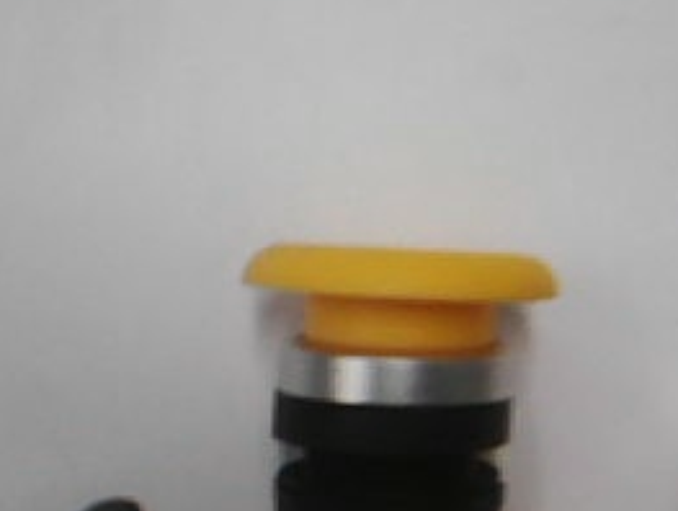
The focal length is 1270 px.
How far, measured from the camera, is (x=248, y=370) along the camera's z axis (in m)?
0.17

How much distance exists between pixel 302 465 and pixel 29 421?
42mm

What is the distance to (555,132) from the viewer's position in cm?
17.5

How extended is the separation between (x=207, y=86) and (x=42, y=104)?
0.02m

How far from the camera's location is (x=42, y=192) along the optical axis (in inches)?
6.79

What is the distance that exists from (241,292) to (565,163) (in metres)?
0.05

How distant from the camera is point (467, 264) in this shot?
0.465ft

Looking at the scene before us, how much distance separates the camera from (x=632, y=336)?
17.5cm

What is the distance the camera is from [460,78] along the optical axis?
0.572ft

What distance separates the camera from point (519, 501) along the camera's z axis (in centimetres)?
17.4

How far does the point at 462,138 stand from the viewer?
174 millimetres

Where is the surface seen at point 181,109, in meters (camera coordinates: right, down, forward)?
(-0.021, -0.019, 0.173)

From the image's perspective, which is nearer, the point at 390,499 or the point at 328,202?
the point at 390,499

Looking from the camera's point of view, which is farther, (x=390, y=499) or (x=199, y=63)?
(x=199, y=63)

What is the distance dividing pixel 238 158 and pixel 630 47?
0.06 meters

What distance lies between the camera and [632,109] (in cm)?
17.5

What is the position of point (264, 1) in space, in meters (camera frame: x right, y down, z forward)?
(-0.010, -0.034, 0.174)

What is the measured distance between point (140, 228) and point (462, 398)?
0.05 m

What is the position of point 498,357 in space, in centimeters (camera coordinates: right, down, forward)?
(1.9, 1.2, 14.9)
